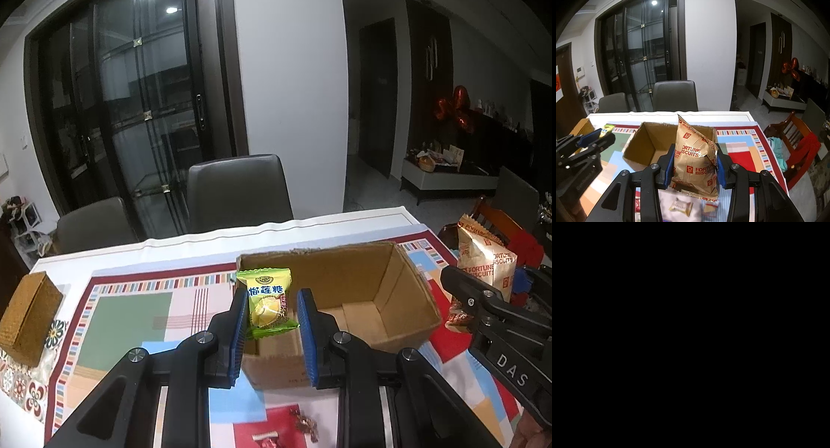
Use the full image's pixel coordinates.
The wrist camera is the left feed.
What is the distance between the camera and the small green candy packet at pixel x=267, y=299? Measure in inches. 4.4
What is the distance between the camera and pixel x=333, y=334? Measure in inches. 2.9
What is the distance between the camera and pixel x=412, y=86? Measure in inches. 68.6
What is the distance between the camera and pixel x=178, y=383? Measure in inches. 1.9
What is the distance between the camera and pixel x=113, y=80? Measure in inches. 37.0
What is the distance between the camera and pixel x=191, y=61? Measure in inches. 38.6
